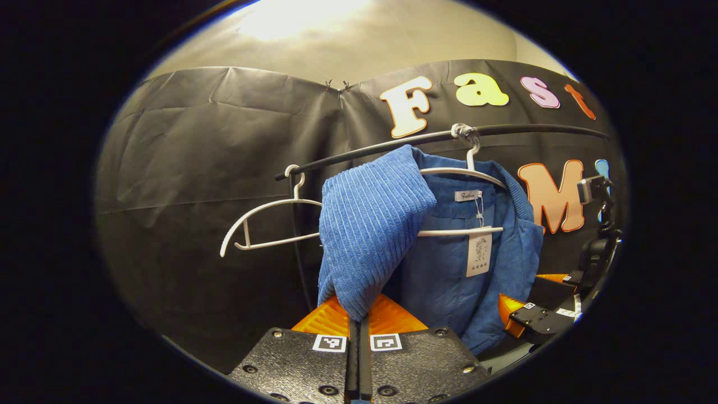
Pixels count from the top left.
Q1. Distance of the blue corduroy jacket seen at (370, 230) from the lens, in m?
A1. 0.097

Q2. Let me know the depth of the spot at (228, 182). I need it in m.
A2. 0.403

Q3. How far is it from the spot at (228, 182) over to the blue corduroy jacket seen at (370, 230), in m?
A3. 0.487

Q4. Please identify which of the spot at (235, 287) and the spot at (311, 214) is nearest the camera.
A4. spot at (235, 287)

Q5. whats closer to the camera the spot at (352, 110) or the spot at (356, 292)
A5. spot at (356, 292)

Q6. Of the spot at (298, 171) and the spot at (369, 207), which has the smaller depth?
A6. spot at (369, 207)

